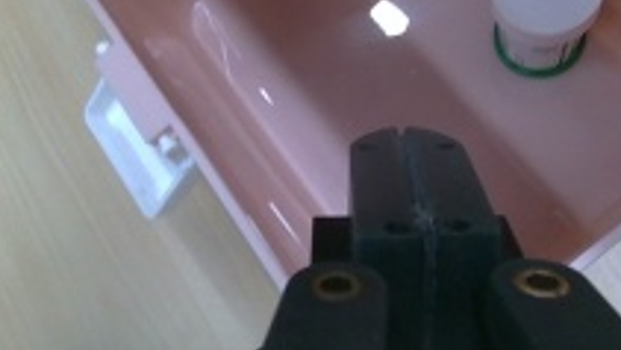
Input: Determine whether the small jar near 545,1 is located at a distance greater than 6 inches from the camera. (Y/N)
Output: Y
Input: Which is farther away in this picture, the point at 125,1 or the point at 45,198?
Output: the point at 45,198
Input: need distance the point at 257,286 to the small jar near 545,1
Output: 6.7 inches
Input: Find the depth of the point at 431,92.
Output: 11.2 inches
Input: Let me know the depth of the point at 257,286.
Output: 11.5 inches
Input: Which one is farther, camera-wise: the point at 398,148 or the point at 363,101?
Output: the point at 363,101
